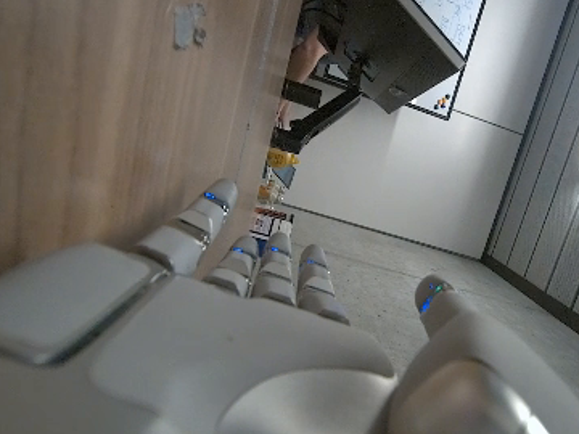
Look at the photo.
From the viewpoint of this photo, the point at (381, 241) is 7.4 feet away.
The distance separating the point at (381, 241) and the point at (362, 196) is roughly 1.1 feet.
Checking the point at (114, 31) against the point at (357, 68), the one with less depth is the point at (114, 31).
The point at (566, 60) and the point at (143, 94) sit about 9.0 feet from each other.
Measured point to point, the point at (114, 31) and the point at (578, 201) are 7.4 feet apart.
